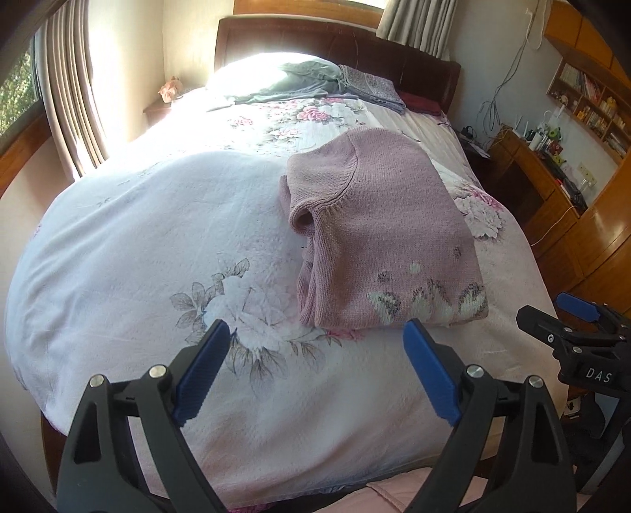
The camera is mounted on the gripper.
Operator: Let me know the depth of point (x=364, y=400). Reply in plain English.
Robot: It's roughly 9.4in from the lens.
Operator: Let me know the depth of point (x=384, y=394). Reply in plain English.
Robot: It's roughly 9.6in from the lens.
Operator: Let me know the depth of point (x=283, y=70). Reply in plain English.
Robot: It's roughly 40.5in from the lens.
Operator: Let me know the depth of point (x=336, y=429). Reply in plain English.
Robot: It's roughly 8.9in from the lens.
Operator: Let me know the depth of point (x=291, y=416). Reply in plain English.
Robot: It's roughly 9.1in from the lens.
